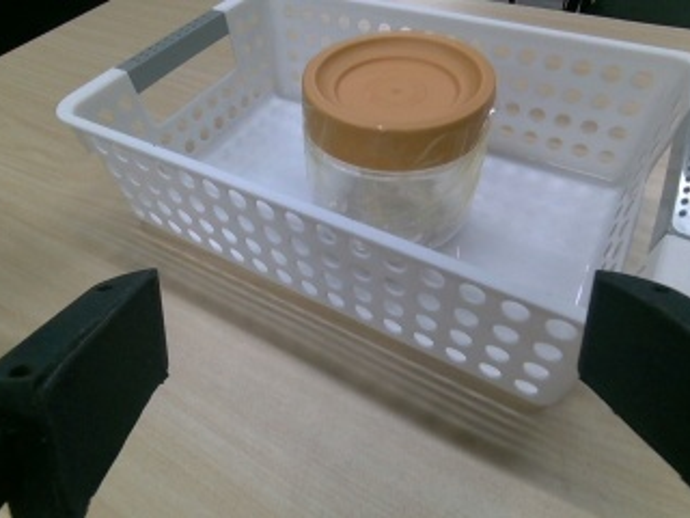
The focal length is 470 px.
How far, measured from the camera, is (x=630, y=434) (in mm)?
183

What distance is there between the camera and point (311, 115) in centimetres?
18.7

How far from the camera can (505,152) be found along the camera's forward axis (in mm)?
294

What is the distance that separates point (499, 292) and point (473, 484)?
0.080 metres

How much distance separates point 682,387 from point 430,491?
0.122 metres

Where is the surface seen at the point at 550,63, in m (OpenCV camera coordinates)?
(0.108, -0.103, 0.249)

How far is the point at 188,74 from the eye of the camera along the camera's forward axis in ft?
1.268

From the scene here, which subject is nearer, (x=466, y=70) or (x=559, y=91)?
(x=466, y=70)

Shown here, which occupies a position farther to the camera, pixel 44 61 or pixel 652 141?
pixel 44 61

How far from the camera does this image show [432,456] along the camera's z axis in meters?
0.180

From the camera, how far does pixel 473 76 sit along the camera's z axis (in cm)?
19.6

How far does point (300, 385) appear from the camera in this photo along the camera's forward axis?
20.2 cm

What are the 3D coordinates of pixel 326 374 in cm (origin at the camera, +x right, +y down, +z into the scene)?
(-0.8, 5.0, 20.4)

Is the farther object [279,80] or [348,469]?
[279,80]

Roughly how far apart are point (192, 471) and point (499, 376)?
12.5 cm

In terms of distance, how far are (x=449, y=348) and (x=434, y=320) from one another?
1.7 centimetres

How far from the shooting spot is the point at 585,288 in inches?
9.05
